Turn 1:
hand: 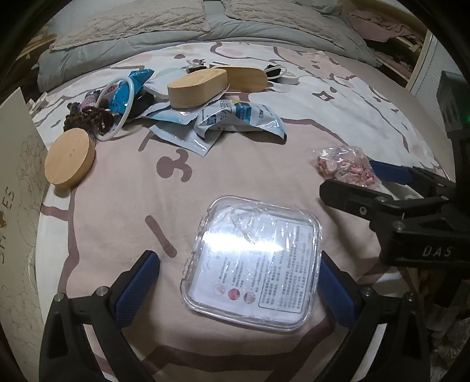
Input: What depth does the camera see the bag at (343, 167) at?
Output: About 5.5 in.
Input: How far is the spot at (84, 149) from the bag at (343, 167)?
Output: That's roughly 9.8 in.
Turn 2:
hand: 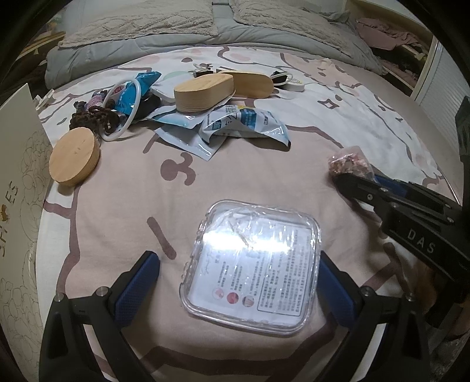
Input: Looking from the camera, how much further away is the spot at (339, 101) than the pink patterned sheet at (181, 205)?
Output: Just about 4.8 in.
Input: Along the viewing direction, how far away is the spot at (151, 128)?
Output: 6.9 in, roughly.
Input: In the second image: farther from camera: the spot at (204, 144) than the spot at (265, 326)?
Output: Yep.
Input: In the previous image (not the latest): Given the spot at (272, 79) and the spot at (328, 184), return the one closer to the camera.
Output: The spot at (328, 184) is nearer.
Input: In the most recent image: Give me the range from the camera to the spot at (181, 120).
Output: Somewhere near 6.3 in.
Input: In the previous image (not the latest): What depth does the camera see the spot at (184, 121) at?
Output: About 6.0 in.
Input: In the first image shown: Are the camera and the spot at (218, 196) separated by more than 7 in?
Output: Nope.
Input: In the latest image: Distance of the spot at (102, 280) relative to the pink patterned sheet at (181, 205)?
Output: It's about 3.1 in.
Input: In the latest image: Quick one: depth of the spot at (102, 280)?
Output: Approximately 3.5 in.
